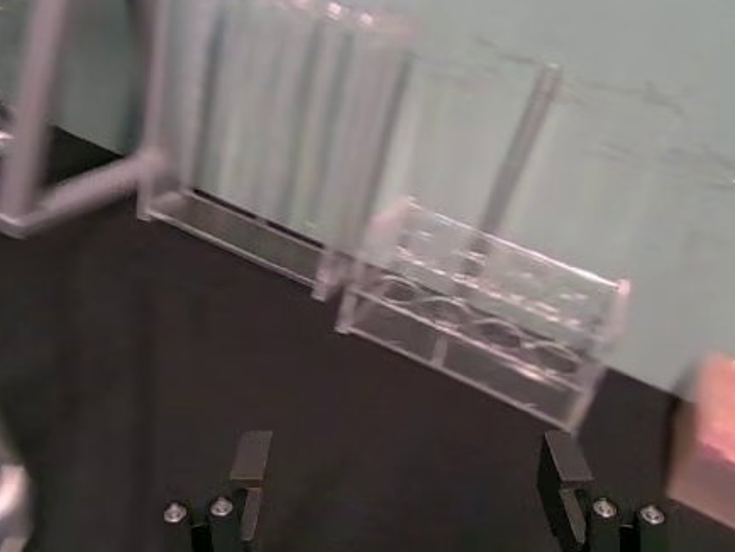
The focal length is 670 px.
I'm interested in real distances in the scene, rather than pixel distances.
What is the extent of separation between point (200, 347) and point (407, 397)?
12.2 cm

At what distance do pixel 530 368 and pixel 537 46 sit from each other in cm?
20.2

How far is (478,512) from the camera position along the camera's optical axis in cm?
33.4

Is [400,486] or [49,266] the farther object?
[49,266]

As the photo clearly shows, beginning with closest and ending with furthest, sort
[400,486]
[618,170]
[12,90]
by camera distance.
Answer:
[400,486]
[618,170]
[12,90]

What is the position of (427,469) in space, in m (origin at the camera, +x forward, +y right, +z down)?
(0.349, 0.031, 0.100)

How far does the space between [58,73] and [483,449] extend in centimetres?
34.2

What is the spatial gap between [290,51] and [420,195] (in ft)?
0.45

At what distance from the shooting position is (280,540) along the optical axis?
11.58 inches

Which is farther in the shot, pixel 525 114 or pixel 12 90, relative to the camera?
pixel 12 90

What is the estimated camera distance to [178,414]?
34.0cm

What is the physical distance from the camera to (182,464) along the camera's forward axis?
31.4 centimetres

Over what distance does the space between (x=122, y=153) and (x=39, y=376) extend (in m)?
0.29

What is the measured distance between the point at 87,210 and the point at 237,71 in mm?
148

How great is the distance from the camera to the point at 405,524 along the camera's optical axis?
318mm

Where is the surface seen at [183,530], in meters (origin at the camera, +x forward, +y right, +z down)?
(0.139, -0.037, 0.052)

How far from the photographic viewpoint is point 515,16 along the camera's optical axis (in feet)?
1.31

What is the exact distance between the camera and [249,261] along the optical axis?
1.542 feet

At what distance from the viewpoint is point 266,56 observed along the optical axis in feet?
1.54

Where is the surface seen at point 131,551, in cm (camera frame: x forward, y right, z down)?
(27.2, -9.4, 11.0)

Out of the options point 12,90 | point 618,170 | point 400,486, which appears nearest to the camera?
point 400,486

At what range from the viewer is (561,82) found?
0.41m

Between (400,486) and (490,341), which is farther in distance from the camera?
(490,341)
